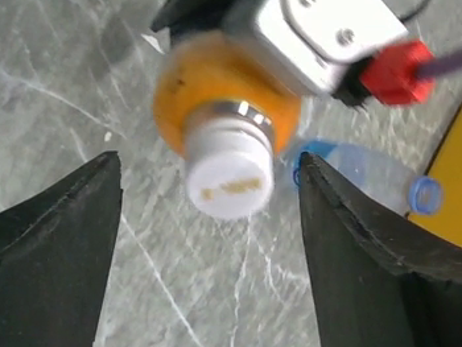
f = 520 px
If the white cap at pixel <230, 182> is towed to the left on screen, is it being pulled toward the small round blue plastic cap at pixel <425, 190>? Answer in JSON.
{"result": "no"}
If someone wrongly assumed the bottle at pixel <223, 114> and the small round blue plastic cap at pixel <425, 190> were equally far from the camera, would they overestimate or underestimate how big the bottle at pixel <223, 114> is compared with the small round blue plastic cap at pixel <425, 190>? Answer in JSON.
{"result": "overestimate"}
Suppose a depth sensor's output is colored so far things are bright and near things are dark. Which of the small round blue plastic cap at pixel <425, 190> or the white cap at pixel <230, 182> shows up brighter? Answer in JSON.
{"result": "the small round blue plastic cap"}
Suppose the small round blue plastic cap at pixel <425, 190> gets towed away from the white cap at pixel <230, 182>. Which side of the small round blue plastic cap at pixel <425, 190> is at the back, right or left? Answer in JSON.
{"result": "left"}
